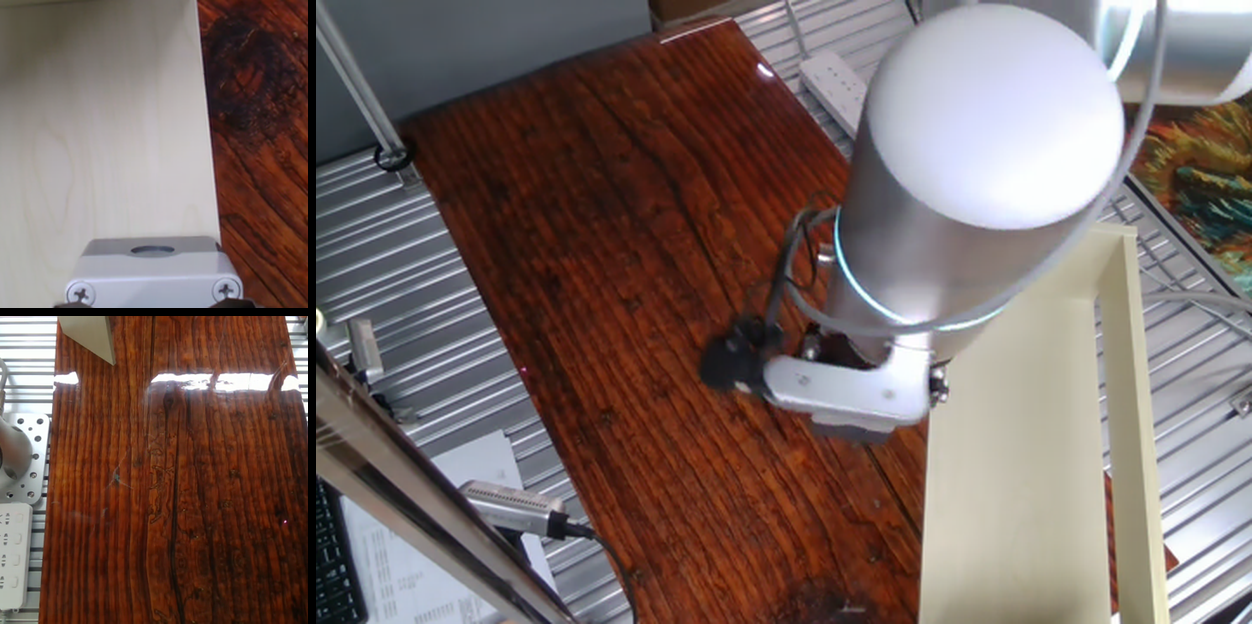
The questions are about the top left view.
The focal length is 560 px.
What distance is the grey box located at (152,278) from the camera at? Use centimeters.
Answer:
23.6 cm, roughly.
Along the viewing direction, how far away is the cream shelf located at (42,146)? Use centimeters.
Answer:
Depth: 30.8 cm.
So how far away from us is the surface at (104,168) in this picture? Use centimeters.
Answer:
Roughly 31.0 cm.
